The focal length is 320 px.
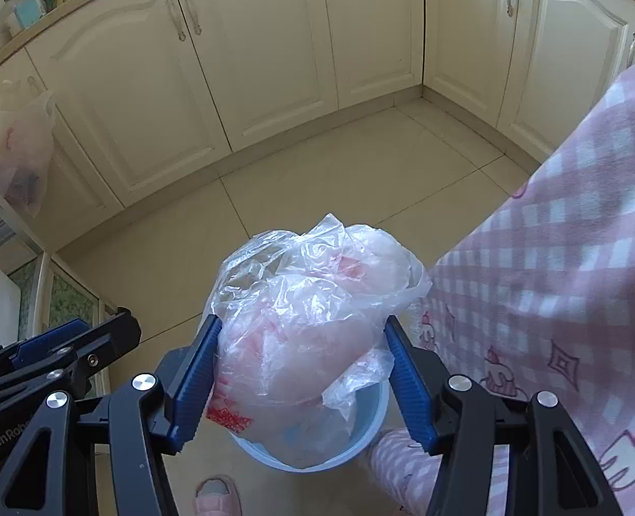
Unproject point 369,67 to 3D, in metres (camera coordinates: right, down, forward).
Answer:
(0.205, -0.704, 1.016)

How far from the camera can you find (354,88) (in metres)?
1.062

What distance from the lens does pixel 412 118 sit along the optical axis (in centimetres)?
116.7

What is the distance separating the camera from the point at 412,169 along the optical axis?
1010 mm

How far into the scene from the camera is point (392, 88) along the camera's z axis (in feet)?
3.738

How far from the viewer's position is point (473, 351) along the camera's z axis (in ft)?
0.747

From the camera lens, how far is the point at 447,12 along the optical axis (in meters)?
0.814

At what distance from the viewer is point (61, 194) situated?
76.9 centimetres

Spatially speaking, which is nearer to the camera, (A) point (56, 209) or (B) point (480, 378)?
(B) point (480, 378)

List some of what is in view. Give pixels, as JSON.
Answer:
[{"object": "pink slipper", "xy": [218, 508]}, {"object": "bin", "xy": [372, 420]}, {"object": "crumpled clear plastic bag", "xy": [306, 318]}, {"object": "pink checked cloth", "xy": [582, 277]}]

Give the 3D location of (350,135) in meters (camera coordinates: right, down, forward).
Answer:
(0.129, -0.461, 1.136)

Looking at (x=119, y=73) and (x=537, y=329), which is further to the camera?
(x=119, y=73)

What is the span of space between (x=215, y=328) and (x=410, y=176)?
99.2cm

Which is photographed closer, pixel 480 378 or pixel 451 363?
pixel 480 378

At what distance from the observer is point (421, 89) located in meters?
1.209

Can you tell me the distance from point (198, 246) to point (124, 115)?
47.0cm

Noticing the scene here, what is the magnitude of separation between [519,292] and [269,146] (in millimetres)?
1068
